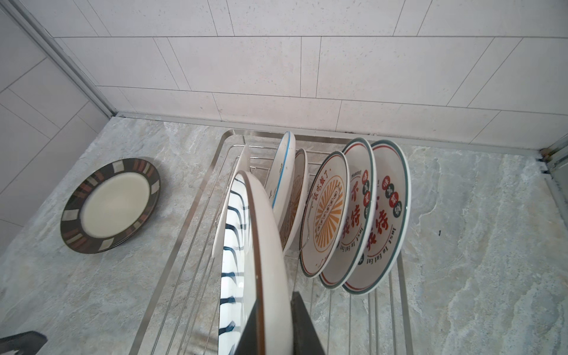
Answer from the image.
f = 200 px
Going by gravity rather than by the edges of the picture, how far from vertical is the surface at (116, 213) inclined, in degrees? 89
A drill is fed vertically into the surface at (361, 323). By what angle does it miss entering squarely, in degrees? 2
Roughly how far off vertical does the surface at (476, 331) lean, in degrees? 90
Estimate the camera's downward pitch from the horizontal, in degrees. 56
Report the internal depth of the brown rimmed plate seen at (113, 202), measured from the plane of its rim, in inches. 0.6
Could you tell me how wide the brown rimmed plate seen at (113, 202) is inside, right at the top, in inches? 7.9
